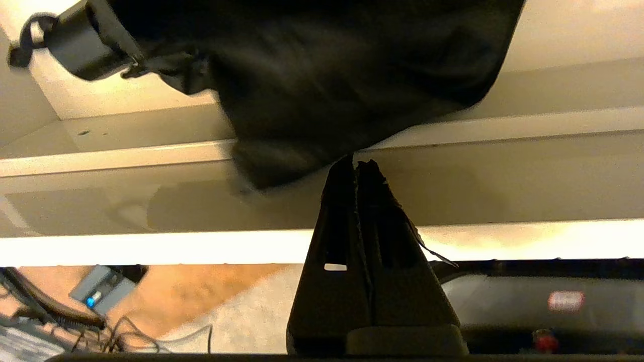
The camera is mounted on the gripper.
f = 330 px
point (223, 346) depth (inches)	41.1
